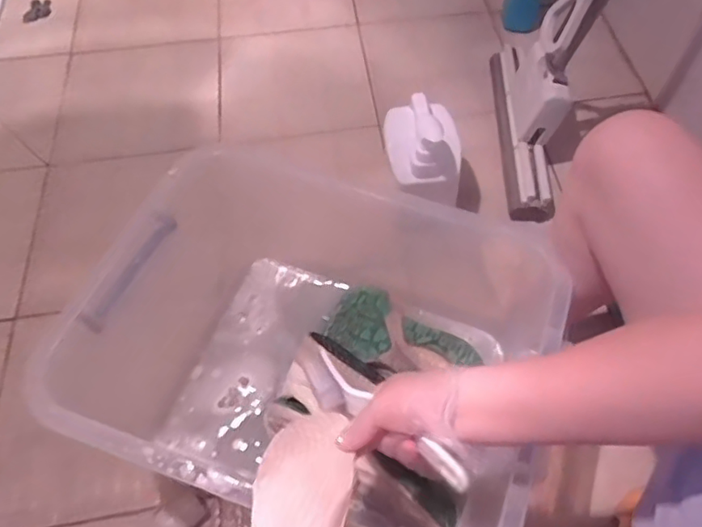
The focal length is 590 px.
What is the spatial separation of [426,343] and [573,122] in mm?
568

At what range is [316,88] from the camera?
3.952 feet

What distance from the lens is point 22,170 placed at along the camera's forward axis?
3.635 ft

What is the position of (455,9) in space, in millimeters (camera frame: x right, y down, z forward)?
(233, -563, 1228)

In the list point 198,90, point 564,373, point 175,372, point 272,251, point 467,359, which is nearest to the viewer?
point 564,373

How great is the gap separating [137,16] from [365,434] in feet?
3.554

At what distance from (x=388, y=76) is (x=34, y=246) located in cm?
70.3

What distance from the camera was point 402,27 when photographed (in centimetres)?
120.6

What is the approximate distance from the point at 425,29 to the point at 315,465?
0.990 metres

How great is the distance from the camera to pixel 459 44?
1197 millimetres

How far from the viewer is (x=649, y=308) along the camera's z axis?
501mm

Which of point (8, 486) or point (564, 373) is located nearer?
point (564, 373)

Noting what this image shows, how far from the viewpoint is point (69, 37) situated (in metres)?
1.270

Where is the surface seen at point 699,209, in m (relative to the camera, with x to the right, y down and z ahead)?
(0.276, -0.042, 0.434)

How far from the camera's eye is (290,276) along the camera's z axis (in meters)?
0.882

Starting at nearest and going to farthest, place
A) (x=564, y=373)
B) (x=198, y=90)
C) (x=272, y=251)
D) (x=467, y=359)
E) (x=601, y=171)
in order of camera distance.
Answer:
(x=564, y=373) < (x=601, y=171) < (x=467, y=359) < (x=272, y=251) < (x=198, y=90)

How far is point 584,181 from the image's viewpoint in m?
0.512

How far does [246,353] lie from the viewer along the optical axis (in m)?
0.833

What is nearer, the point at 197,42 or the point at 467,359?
the point at 467,359

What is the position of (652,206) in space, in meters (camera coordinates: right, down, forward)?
(0.247, -0.046, 0.452)

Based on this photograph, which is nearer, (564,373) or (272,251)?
(564,373)

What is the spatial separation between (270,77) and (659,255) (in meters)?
0.933

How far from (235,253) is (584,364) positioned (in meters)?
0.624
